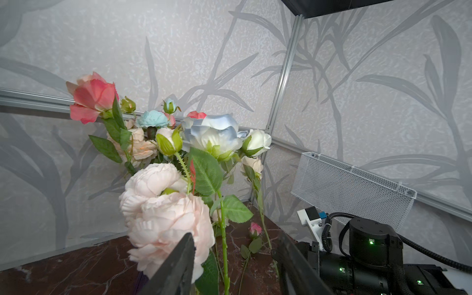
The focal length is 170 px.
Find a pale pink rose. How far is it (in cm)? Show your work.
Location: (176, 213)
Edge pixels: (128, 230), (214, 241)
Apparent size = sqrt((214 - 128)**2 + (241 - 230)**2) = 87 px
Physical size ~ 7.1 cm
Depth = focal length * physical size / apparent size = 170 * 7.1 / 87 = 13.9 cm
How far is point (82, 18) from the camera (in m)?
0.38
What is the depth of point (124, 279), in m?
0.44
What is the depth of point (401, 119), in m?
0.56
